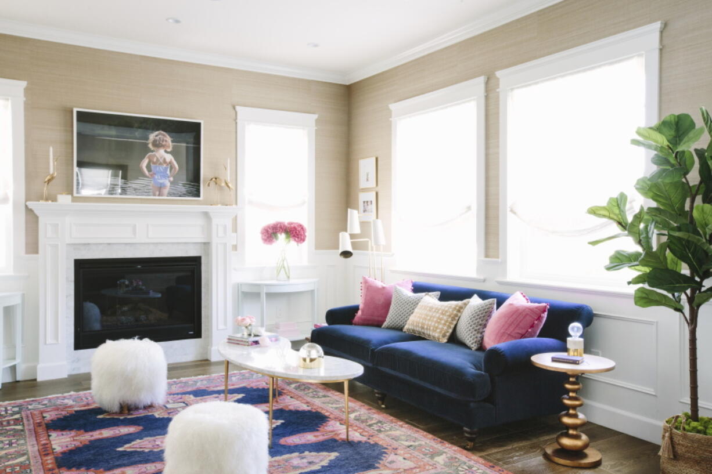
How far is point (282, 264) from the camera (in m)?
6.223
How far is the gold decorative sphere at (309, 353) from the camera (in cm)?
355.1
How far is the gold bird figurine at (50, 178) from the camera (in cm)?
509.0
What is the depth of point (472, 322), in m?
4.090
